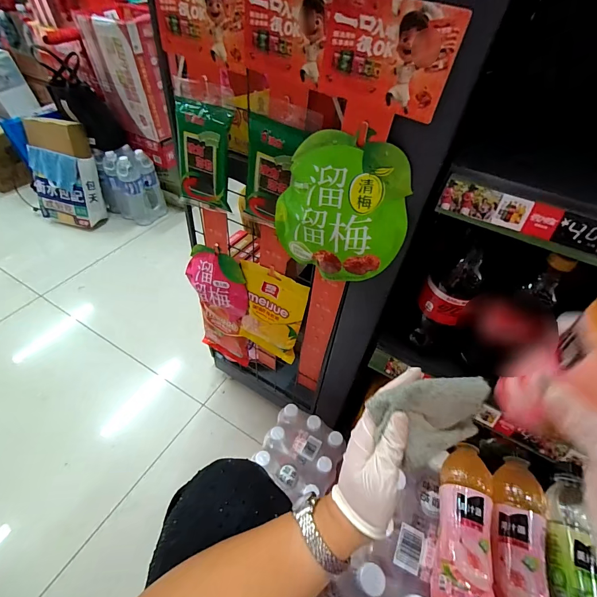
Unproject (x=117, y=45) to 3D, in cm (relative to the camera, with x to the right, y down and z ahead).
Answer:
(-62.5, -87.4, 113.0)

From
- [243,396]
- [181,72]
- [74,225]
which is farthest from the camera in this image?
[74,225]

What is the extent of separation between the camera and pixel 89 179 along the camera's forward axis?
4.573ft

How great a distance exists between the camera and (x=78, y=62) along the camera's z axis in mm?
1260

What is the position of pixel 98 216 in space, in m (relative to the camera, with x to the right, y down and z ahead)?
(-0.910, -0.375, 1.491)

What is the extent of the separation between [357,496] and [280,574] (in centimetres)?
9.8

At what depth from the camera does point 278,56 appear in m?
0.349

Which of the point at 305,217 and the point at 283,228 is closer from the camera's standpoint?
the point at 305,217

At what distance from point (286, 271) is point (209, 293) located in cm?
18.2

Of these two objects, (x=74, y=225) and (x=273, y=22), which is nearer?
(x=273, y=22)

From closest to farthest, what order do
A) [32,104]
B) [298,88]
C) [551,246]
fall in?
[551,246] < [298,88] < [32,104]

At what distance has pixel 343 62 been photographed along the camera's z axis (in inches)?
12.43

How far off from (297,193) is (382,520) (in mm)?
352

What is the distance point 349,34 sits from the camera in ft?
0.985

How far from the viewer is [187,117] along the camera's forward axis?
1.418 ft

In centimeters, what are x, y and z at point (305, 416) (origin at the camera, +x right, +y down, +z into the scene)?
(1.6, 26.8, 74.5)

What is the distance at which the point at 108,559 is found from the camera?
2.433 ft

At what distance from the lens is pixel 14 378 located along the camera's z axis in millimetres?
1239

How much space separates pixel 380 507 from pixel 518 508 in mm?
274

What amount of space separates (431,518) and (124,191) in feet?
5.017

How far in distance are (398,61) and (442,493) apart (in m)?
0.501

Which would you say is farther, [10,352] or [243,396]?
[10,352]

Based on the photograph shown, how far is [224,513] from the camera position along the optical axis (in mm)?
349
